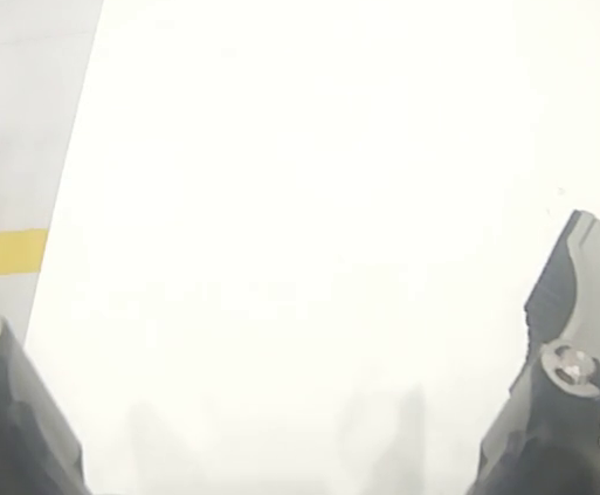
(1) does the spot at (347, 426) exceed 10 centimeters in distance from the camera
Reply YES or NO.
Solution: YES
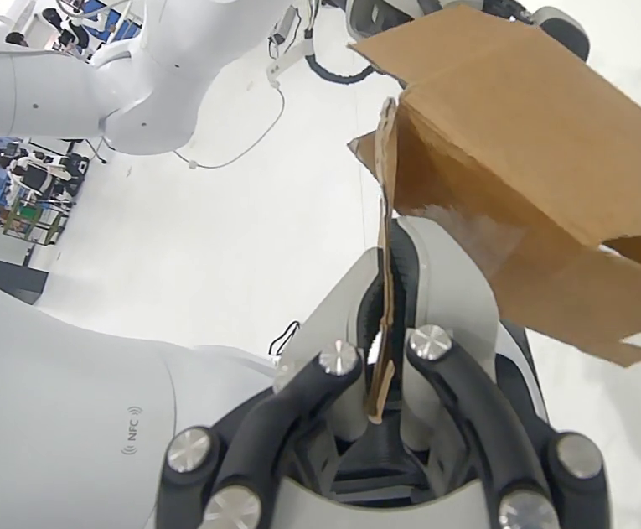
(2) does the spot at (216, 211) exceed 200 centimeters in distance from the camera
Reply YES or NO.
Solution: YES
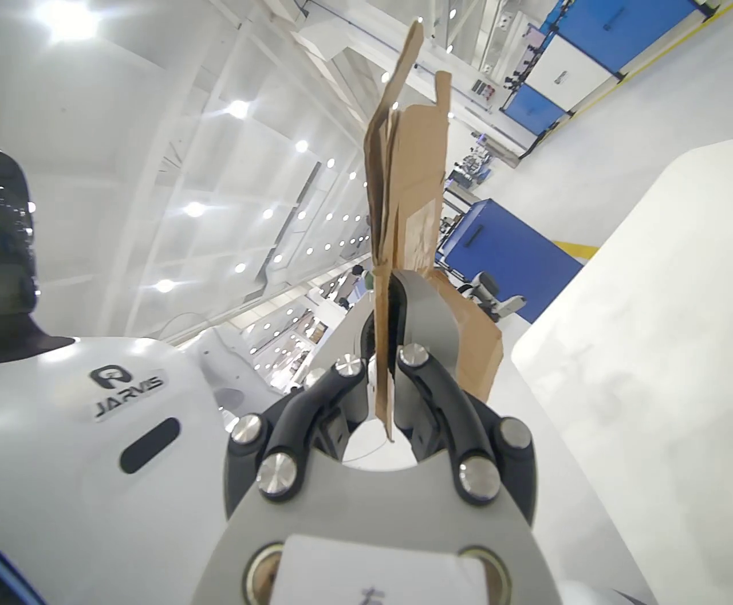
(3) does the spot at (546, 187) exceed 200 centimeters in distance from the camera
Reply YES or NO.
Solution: YES
